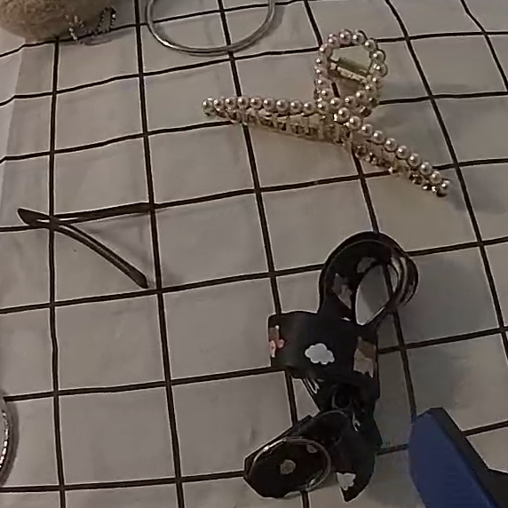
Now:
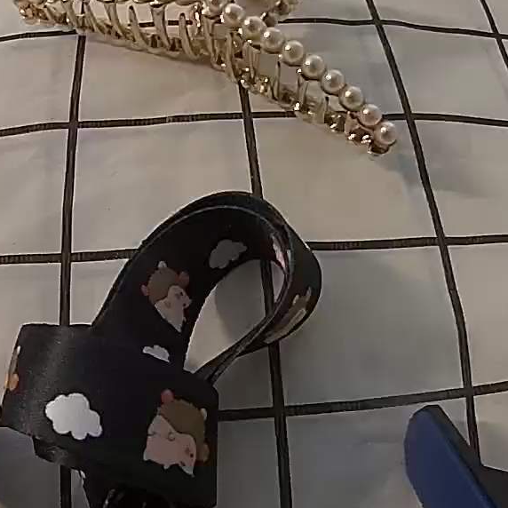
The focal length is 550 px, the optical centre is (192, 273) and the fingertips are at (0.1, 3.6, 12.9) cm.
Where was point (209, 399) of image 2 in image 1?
[375, 340]
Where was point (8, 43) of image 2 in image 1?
[194, 131]
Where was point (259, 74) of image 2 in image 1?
[367, 151]
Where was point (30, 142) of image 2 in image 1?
[231, 202]
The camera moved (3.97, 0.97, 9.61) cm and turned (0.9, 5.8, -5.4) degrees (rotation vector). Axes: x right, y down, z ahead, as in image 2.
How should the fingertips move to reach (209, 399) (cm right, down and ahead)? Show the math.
Same point in image 1: (375, 340)
Lens distortion: too large to triangulate
Depth by eye ≈ 9.7 cm
Right of the camera = (x - centre x) · depth / focal length = (209 - 192) · 9.7 / 550 = 0.3 cm
Down from the camera = (y - centre y) · depth / focal length = (399 - 273) · 9.7 / 550 = 2.2 cm
Offset = (right, down, depth) - fingertips = (0.3, 2.2, 9.7) - (0.1, 3.6, 12.9) = (0.2, -1.4, -3.2) cm
Would the fingertips close on that exact spot? no
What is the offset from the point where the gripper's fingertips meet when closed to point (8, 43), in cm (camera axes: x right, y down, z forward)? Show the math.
Same point in image 1: (194, 131)
Lens distortion: too large to triangulate
Depth by eye ≈ 15.6 cm
Right of the camera ≈ -5.8 cm
Down from the camera ≈ -7.2 cm
Offset = (right, down, depth) - fingertips = (-5.8, -7.2, 15.6) - (0.1, 3.6, 12.9) = (-5.9, -10.8, 2.7) cm
Would the fingertips close on that exact spot? no
